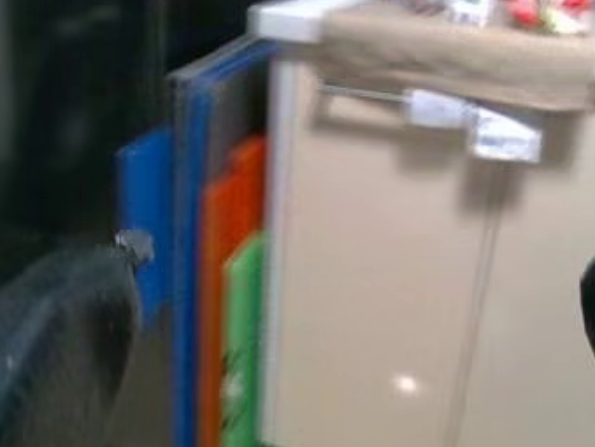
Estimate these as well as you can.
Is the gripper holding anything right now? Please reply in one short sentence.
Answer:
The gripper doesn't appear to be holding anything.
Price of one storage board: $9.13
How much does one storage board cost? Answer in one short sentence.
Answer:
One storage board costs $9.13.
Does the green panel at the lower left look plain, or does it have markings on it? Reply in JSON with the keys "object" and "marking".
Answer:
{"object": "green panel", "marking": "dark and pale markings near the bottom"}
Pixel x=127, y=223 from the cream cabinet at x=443, y=309, distance?
Answer:
about 421 mm
How far from the camera would you say the cream cabinet at x=443, y=309 is?
Answer:
about 949 mm
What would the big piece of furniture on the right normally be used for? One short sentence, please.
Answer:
It looks like a cabinet, which is normally used for storing things.
